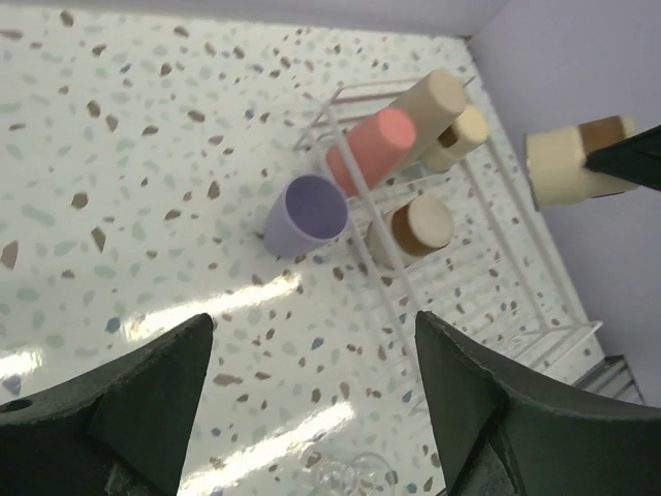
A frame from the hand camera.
Prompt: Is distance camera to the rack @ (503,271) smaller than 100 cm?
Response: yes

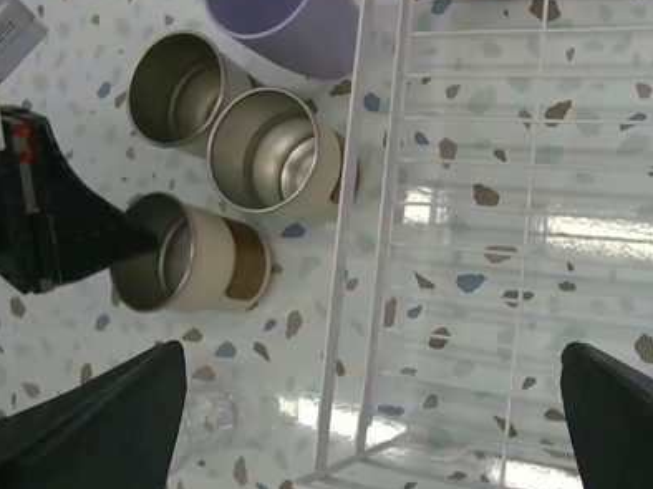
Prompt: Is distance camera to the point at (597,405) smaller than 20 cm?
Response: yes

